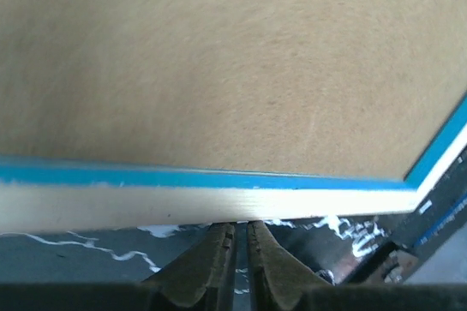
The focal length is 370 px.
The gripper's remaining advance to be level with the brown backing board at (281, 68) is 1.0 inches.
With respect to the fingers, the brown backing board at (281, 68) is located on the right.
